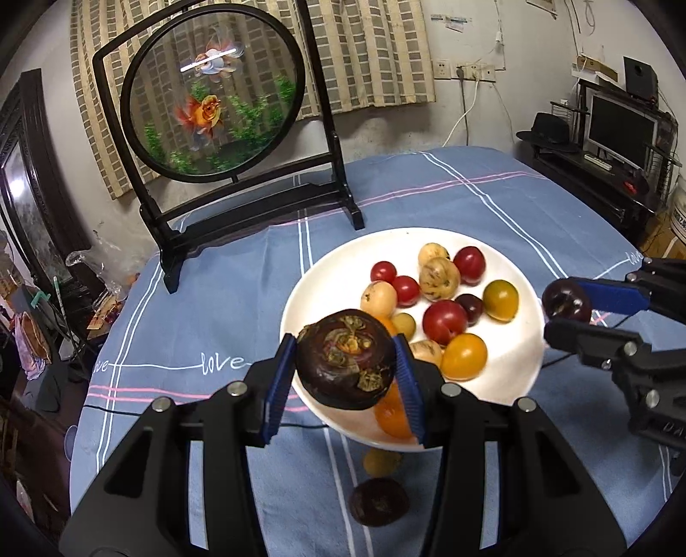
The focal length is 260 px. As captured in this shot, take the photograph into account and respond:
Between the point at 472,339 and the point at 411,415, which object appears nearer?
the point at 411,415

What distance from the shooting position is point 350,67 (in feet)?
2.44

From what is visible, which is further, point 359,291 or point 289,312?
point 359,291

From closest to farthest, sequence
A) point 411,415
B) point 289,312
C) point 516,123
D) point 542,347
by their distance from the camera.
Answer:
1. point 411,415
2. point 542,347
3. point 289,312
4. point 516,123

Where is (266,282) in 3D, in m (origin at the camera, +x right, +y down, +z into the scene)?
(-0.103, 0.014, 0.345)

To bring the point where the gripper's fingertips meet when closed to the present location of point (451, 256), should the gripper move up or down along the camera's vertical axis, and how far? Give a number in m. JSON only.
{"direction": "up", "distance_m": 0.054}

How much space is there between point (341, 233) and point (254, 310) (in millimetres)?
185

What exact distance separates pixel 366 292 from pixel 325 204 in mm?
288

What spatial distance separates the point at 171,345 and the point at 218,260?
6.71 inches

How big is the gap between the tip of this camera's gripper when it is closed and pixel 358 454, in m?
0.12

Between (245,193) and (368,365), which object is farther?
(245,193)

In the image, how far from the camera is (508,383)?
175mm

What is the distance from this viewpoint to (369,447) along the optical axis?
0.585 feet

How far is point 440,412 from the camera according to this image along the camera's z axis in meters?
0.07

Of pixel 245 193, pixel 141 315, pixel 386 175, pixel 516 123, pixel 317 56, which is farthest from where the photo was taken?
pixel 516 123

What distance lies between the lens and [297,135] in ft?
3.08

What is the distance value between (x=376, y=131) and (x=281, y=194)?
0.75m

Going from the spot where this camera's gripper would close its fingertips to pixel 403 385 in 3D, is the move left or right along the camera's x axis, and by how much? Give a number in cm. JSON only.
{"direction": "right", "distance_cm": 2.4}

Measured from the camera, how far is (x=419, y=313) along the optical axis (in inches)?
10.30

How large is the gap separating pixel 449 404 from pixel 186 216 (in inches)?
27.66

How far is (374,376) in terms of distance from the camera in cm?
9.9

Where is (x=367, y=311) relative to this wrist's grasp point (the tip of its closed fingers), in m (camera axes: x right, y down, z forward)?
(0.024, 0.003, 0.116)

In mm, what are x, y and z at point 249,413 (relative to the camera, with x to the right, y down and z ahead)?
(-29, 44, 70)

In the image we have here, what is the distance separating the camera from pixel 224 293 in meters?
0.34

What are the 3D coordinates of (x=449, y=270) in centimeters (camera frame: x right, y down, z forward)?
(10.6, -0.2, 24.8)

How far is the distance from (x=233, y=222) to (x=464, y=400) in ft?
1.46

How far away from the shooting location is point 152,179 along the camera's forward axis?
33.23 inches
